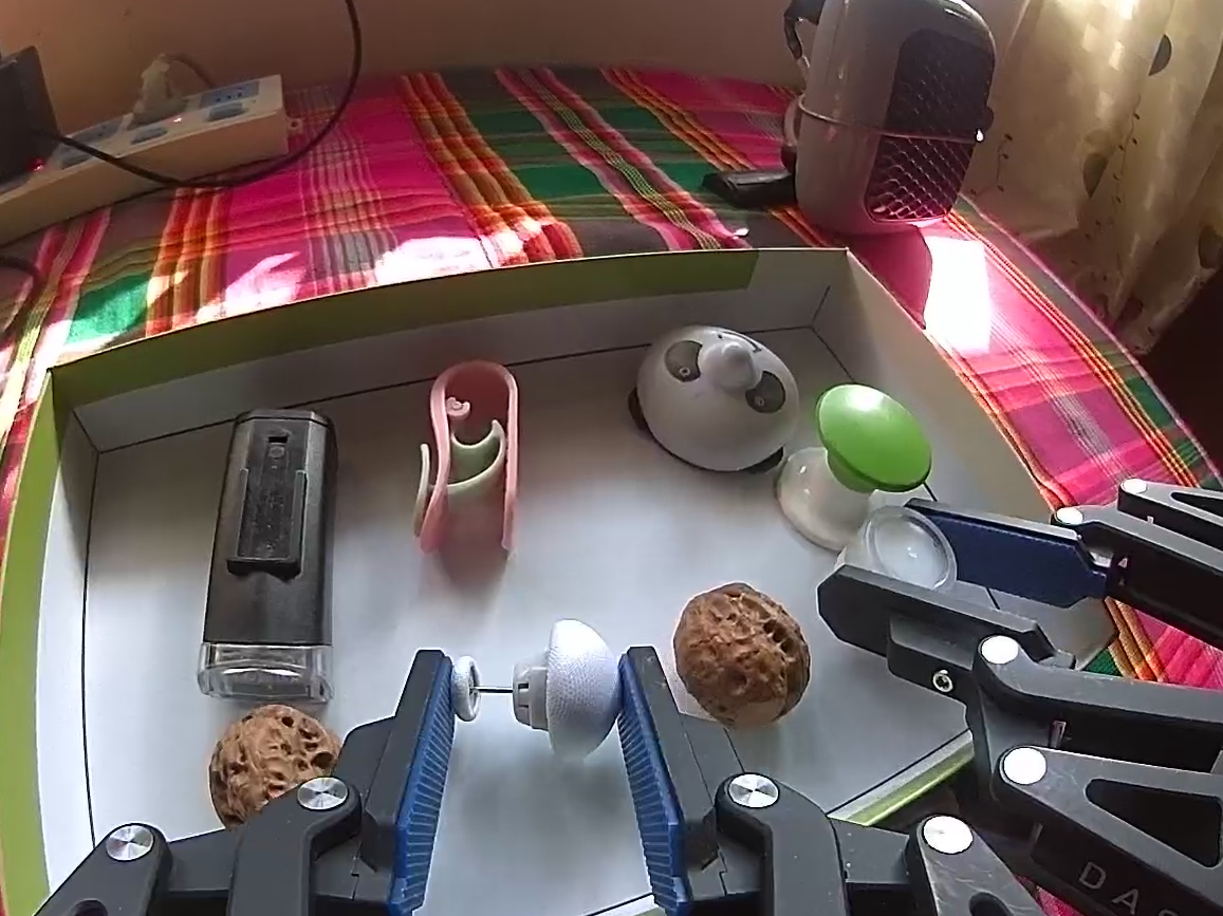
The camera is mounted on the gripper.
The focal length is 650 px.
<question>If the two objects switched spots, which would shift right in the camera's view, the pink clip near column 470, row 459 or the green-topped knob near column 876, row 445?
A: the pink clip
B: the green-topped knob</question>
<answer>A</answer>
<question>Tap the pink clip near column 470, row 459 on its right side, camera view. Does the pink clip near column 470, row 459 end up farther or closer, relative to the white round gadget near column 718, row 397?
A: farther
B: closer</question>
<answer>A</answer>
